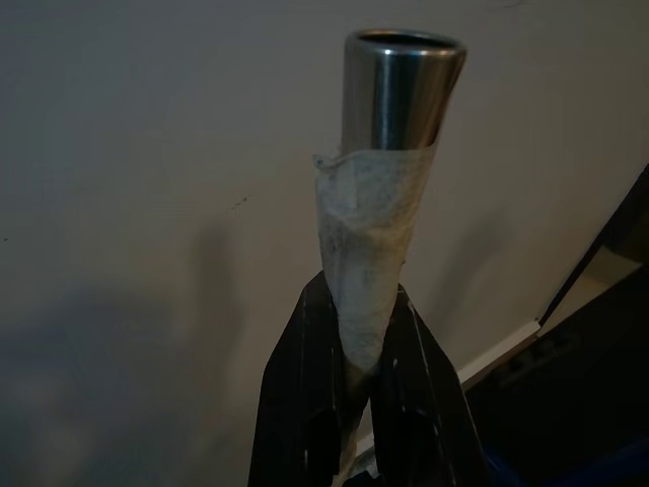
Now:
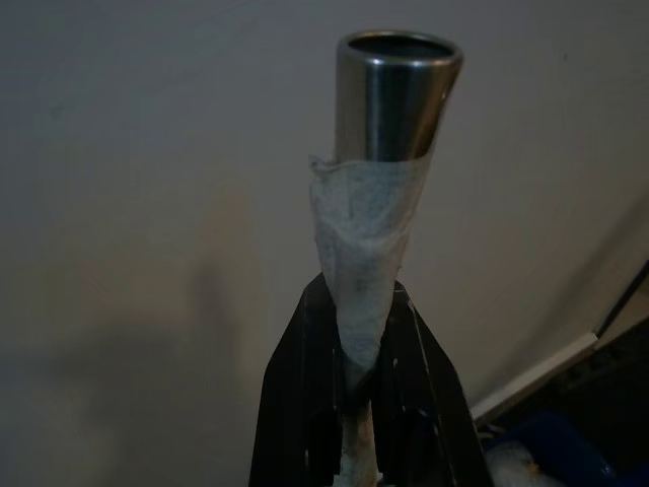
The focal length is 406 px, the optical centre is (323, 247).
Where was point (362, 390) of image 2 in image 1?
on the gripper
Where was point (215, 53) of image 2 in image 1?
out of view
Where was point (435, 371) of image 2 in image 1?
on the gripper
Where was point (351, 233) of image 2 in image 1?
moved
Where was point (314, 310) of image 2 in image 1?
on the gripper
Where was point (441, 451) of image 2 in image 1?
on the gripper
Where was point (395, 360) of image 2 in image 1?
on the gripper
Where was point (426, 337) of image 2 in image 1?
on the gripper
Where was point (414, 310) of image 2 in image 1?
on the gripper
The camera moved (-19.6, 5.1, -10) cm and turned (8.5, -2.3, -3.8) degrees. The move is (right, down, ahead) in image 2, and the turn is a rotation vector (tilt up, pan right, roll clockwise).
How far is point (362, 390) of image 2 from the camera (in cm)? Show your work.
Match in image 1: it moves with the camera, so can't triangulate
Estimated depth ≈ 7.7 cm
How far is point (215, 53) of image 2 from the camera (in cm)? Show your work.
Match in image 1: out of view, so can't triangulate
Estimated depth ≈ 19.7 cm
